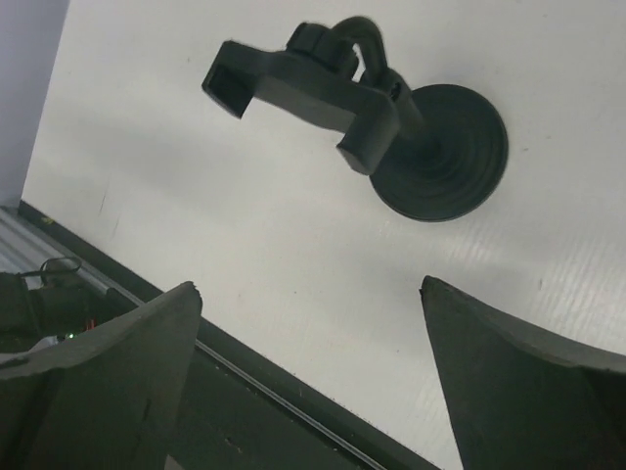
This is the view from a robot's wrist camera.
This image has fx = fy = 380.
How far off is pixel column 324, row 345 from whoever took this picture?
approx. 358 mm
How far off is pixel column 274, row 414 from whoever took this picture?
approx. 377 mm
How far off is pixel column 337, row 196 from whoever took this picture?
approx. 357 mm
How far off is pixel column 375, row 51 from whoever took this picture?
approx. 164 mm
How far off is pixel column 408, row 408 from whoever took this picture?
approx. 320 mm
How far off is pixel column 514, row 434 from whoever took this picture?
approx. 79 mm
